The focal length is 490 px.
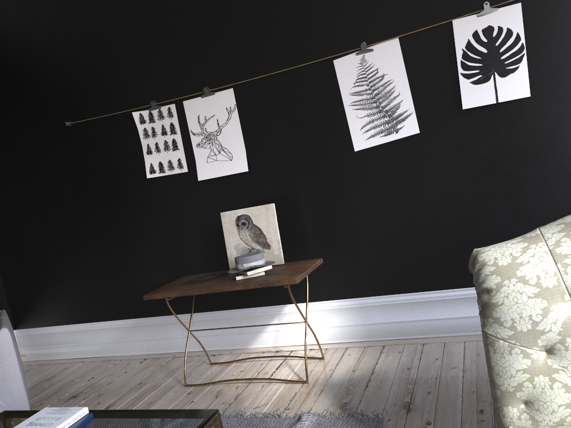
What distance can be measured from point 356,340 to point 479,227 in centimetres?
122

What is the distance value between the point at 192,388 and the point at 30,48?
3.30 meters

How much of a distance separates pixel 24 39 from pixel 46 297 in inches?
95.0

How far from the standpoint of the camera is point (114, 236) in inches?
174

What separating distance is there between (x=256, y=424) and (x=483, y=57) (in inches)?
103

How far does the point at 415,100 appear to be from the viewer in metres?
3.34

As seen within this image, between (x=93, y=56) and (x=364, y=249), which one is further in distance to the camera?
(x=93, y=56)

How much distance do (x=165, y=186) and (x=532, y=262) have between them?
3.15 metres

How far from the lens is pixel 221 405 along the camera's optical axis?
3.10 metres

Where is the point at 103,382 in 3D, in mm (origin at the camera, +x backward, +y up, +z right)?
(-3960, -1267, -1458)

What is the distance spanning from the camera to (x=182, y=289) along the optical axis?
3354mm

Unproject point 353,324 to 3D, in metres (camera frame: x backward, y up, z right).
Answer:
(-3.73, -0.76, 0.51)

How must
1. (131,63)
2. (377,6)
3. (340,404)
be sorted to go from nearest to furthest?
1. (340,404)
2. (377,6)
3. (131,63)

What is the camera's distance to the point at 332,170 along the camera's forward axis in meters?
3.62

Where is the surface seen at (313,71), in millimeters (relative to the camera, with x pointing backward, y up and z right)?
(-3553, 1099, 202)

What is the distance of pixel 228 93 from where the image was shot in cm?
381

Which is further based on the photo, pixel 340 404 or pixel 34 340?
pixel 34 340

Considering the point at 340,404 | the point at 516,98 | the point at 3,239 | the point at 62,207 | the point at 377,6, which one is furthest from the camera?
the point at 3,239

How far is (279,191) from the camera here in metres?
3.80

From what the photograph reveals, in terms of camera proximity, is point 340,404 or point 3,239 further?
point 3,239

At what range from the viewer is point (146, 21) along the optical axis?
13.0 ft

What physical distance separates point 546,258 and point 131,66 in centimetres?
356

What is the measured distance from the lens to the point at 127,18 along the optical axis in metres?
4.01
